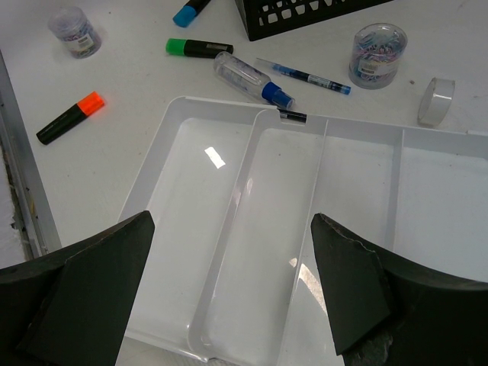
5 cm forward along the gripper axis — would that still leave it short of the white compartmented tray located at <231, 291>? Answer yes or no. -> no
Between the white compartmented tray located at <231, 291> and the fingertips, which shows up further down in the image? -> the white compartmented tray located at <231, 291>
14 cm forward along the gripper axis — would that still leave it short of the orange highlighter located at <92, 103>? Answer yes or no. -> yes
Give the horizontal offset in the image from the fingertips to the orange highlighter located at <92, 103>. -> 22 cm to the left
